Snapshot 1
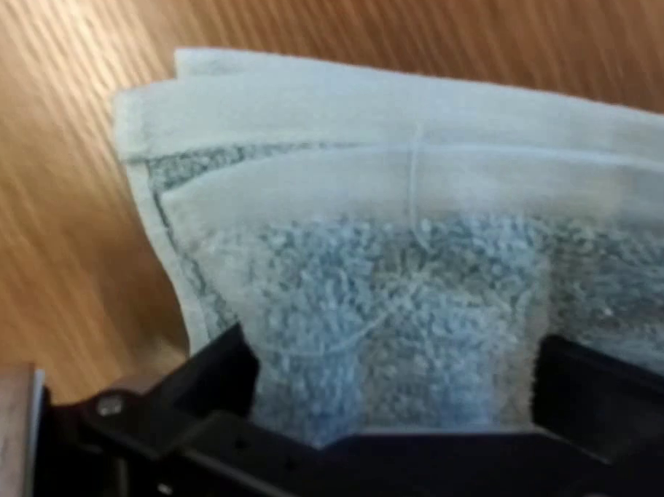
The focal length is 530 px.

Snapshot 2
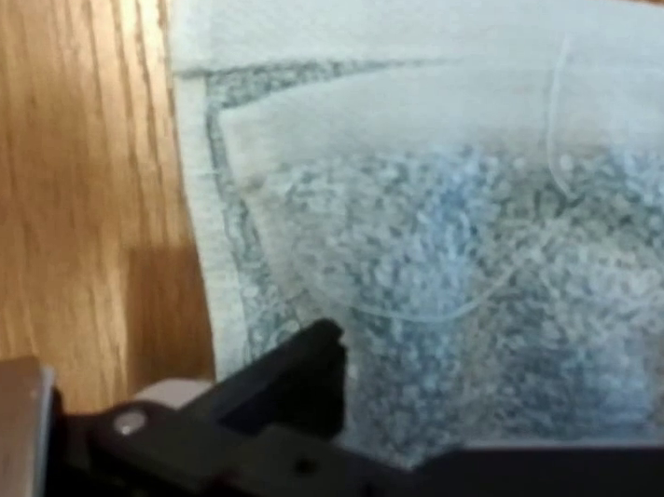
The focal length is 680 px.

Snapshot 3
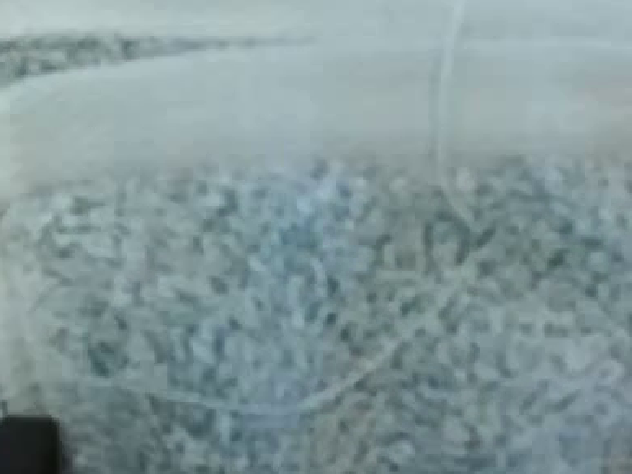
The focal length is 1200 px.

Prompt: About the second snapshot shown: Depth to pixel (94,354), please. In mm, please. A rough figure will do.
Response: 148 mm.

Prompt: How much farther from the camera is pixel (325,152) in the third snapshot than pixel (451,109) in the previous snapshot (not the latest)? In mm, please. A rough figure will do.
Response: 23 mm.

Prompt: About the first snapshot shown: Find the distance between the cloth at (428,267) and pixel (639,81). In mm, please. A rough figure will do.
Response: 64 mm.

